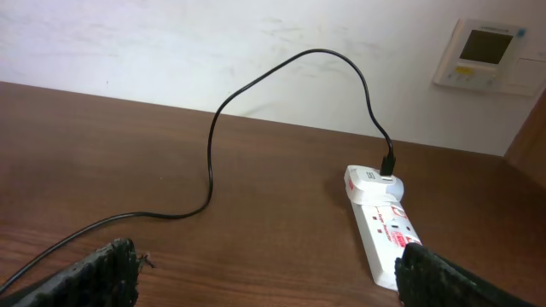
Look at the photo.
The pale control panel at pixel (484, 53) — depth? (in metres)
0.527 meters.
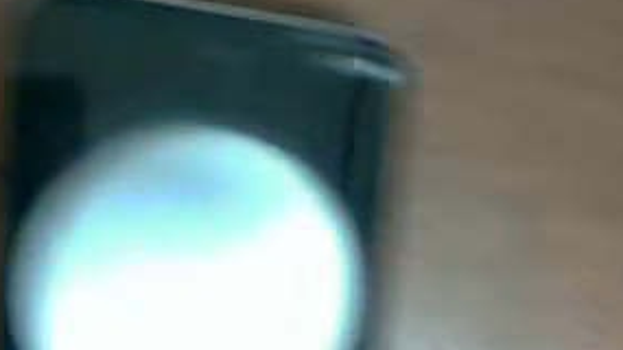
The phone at pixel (197, 60) — depth? (in metres)
0.118 meters.
